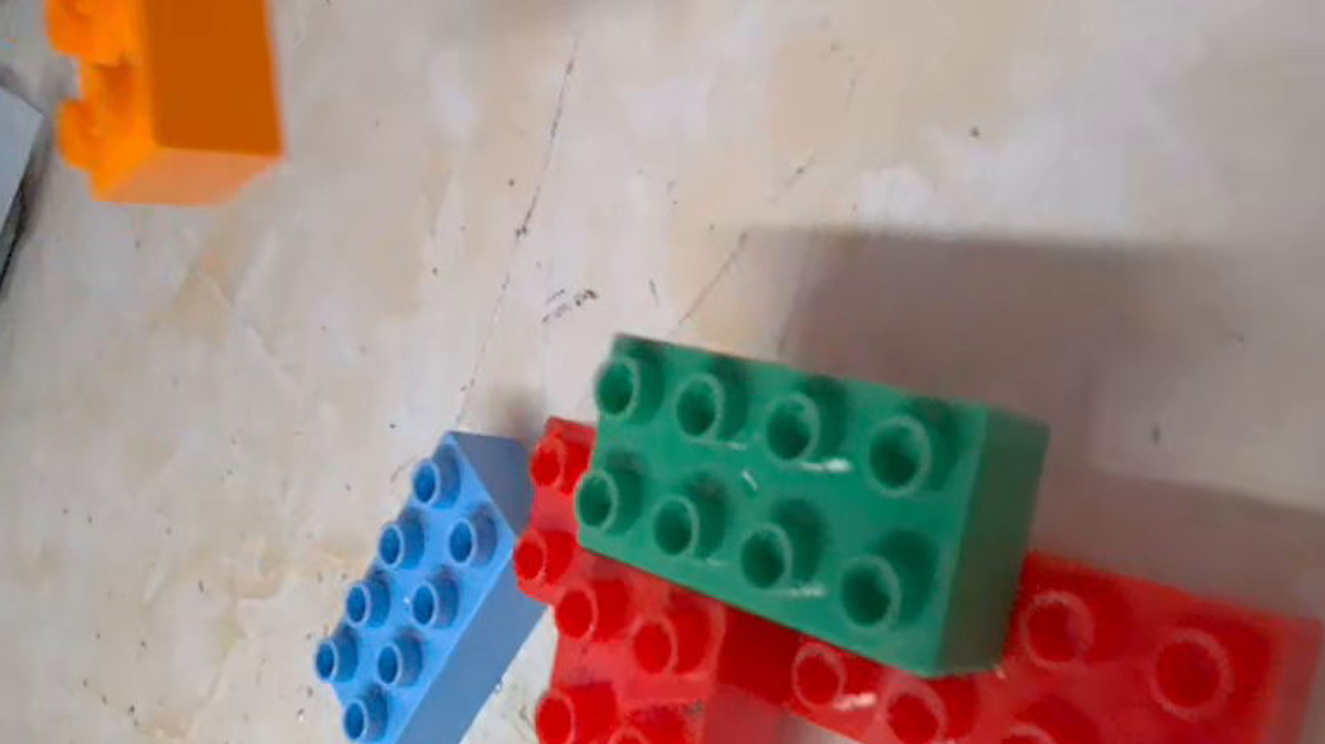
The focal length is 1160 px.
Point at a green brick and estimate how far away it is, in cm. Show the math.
Location: (824, 500)
Edge pixels: (591, 467), (1024, 554)
Size in pixels = √((1024 − 591)² + (554 − 467)²) = 442 px
Physical size ≈ 6.2 cm
Depth = focal length × physical size ÷ size in pixels = 1160 × 6.2 ÷ 442 = 16.3 cm
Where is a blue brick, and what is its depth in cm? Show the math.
Location: (435, 629)
Edge pixels: (373, 564), (519, 646)
Size in pixels = √((519 − 373)² + (646 − 564)²) = 167 px
Physical size ≈ 3.6 cm
Depth = focal length × physical size ÷ size in pixels = 1160 × 3.6 ÷ 167 = 25.0 cm
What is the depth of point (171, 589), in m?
0.35
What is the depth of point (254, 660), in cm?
31.5
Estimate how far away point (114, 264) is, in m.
0.39
